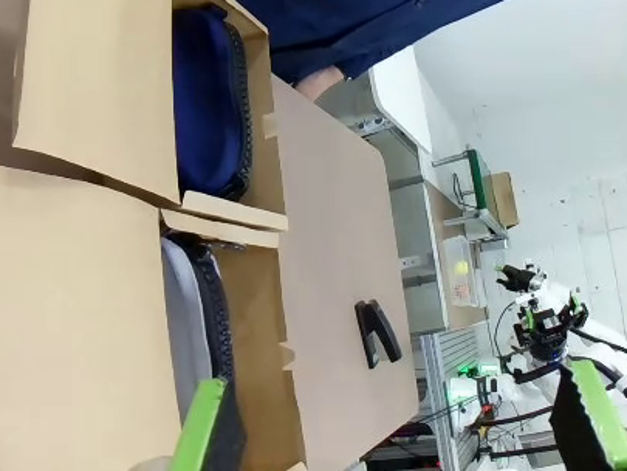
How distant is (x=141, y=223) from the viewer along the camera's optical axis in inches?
14.65

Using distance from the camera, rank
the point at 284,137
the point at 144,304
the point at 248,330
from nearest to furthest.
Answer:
1. the point at 144,304
2. the point at 248,330
3. the point at 284,137

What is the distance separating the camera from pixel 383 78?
143.9 centimetres

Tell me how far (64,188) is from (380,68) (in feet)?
4.085

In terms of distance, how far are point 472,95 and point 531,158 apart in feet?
1.777

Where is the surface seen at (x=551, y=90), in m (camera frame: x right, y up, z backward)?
(1.471, 0.913, -3.204)

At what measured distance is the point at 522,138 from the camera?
3.319m

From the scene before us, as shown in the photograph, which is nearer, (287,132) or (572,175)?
(287,132)

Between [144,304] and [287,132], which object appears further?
[287,132]

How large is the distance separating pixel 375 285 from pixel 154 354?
73.6 centimetres

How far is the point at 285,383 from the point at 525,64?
2965 mm

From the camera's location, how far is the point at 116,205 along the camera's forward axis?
13.69 inches

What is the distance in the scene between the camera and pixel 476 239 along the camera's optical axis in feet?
7.906

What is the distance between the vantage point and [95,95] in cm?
32.7

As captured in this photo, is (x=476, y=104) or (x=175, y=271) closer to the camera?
(x=175, y=271)

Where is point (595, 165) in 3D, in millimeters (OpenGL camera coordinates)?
(1693, 433, -3080)

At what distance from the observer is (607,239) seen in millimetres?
2995

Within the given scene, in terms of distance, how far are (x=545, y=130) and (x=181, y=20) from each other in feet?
10.384

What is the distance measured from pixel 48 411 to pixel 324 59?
2.500 feet

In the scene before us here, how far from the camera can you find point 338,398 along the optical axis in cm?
82.3

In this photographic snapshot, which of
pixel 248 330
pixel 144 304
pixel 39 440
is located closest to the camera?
pixel 39 440

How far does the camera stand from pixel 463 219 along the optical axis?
212.2cm

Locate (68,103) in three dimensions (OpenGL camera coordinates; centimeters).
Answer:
(-14.2, 7.5, -29.8)
